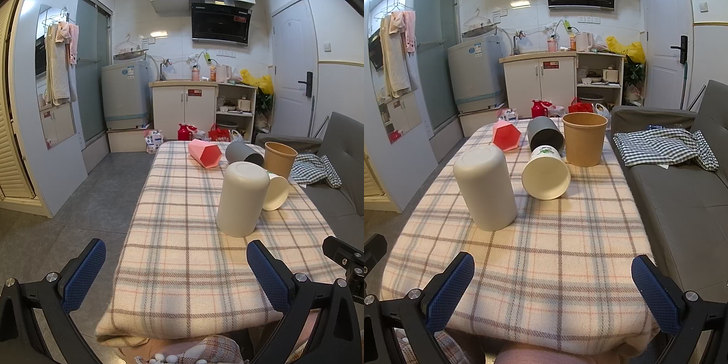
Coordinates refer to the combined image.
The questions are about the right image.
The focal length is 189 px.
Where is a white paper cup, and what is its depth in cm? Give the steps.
Position in the image: (546, 175)
Endpoints: (526, 163), (568, 184)
Size in pixels = √((568 - 526)² + (184 - 163)²) = 47 px
True size ≈ 7.1 cm
Distance = focal length · true size / size in pixels = 189 · 7.1 / 47 = 28.6 cm
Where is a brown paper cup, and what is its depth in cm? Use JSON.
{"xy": [584, 138], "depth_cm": 32.0}
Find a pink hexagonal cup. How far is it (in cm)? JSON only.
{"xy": [507, 136], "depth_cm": 41.4}
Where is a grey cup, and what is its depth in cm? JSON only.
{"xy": [545, 135], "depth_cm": 36.6}
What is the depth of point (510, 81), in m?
1.601
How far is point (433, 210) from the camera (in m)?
0.291
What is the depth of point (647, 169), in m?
0.704
